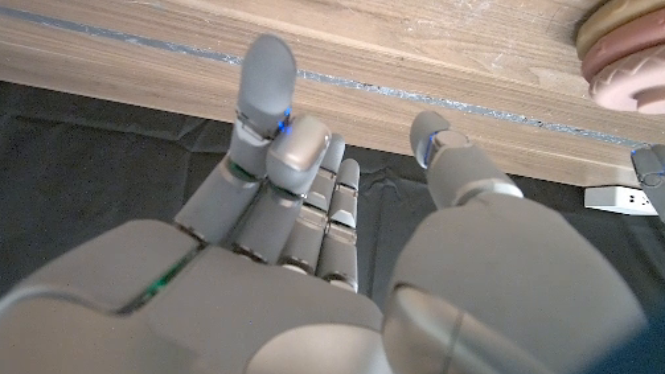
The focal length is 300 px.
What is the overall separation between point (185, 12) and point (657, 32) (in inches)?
13.20

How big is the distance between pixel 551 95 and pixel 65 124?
0.74m

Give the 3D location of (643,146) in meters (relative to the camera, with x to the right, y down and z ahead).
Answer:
(0.442, -0.053, 0.441)

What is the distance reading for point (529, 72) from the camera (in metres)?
0.29

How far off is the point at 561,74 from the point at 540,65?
30 mm

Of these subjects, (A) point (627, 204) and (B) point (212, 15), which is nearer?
(B) point (212, 15)

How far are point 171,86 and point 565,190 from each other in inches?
34.08

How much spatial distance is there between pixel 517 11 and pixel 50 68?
579mm

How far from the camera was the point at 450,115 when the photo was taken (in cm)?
41.6

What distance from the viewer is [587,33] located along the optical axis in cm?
21.1

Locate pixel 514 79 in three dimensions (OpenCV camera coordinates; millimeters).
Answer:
(185, -100, 311)

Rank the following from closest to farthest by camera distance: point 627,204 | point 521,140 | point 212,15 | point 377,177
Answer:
point 212,15
point 521,140
point 377,177
point 627,204

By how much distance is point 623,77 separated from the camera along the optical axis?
7.64 inches

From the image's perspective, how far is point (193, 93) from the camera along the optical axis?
443 mm

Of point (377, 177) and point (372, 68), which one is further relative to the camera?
point (377, 177)

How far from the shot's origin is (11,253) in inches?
18.92

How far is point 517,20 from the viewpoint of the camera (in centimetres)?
23.0

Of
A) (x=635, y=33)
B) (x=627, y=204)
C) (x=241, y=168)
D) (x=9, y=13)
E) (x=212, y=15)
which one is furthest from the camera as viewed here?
(x=627, y=204)

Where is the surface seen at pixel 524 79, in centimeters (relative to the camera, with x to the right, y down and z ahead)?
(19.3, -10.0, 30.9)

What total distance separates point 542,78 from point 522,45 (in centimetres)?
6.8

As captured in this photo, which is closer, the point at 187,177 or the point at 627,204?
the point at 187,177

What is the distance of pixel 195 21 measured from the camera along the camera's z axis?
27.4 centimetres

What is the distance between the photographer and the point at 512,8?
219 millimetres
